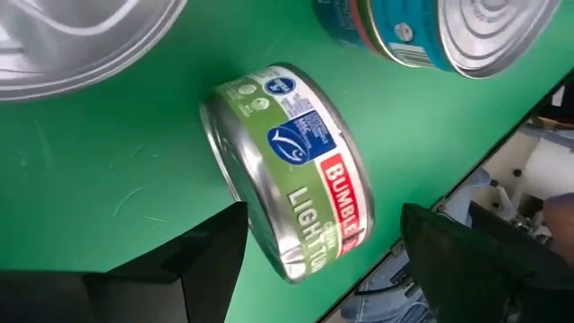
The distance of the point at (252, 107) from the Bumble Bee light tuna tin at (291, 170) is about 0.9 inches.
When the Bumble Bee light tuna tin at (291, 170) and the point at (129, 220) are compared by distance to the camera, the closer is the Bumble Bee light tuna tin at (291, 170).
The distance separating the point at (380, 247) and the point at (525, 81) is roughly 8.9 inches.
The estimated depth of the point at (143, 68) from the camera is 4.8 inches.
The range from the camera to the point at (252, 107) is 3.5 inches.
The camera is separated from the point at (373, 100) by 7.8 inches.
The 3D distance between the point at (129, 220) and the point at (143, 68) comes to 3.1 inches.
